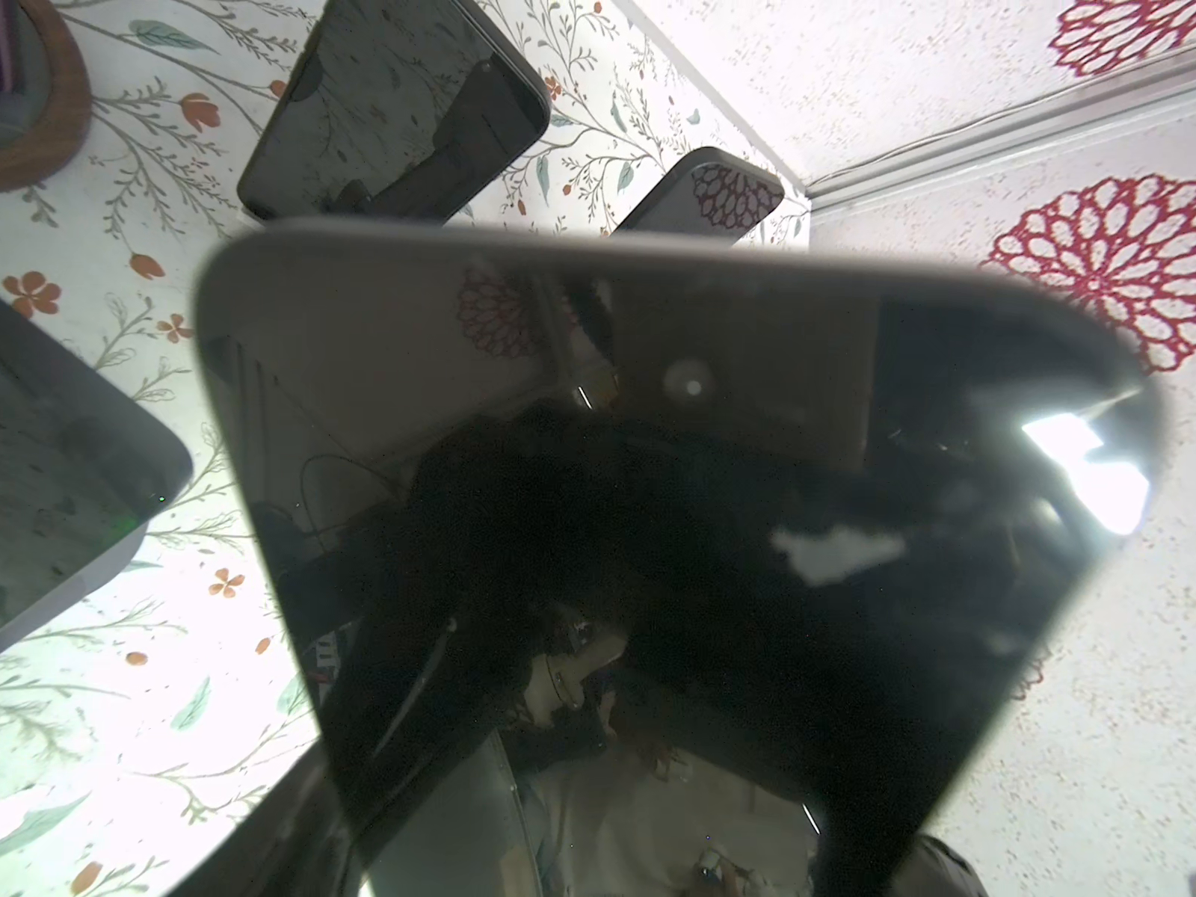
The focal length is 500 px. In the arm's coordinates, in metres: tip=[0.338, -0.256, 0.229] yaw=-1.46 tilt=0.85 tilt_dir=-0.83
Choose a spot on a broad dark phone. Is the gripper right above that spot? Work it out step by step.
Broad dark phone: at (411, 107)
Going straight down, the gripper lands at: (267, 549)
Error right in the image ≈ 0.018 m
Error up in the image ≈ 0.163 m
Image right, in the arm's axes = (cos(yaw), sin(yaw)) = (cos(-1.46), sin(-1.46)) = (0.111, -0.994)
Image up, in the arm's axes = (-sin(yaw), cos(yaw)) = (0.994, 0.111)
Move = error right · image right + error up · image up = 0.018 · (0.111, -0.994) + 0.163 · (0.994, 0.111) = (0.164, 0.000) m
Goal = tip + move = (0.338, -0.256) + (0.164, 0.000) = (0.502, -0.256) m
Length of the move = √(0.164² + 0.000²) = 0.164 m
Lined up (within 0.02 m)? 0.164 ≥ 0.02, so no
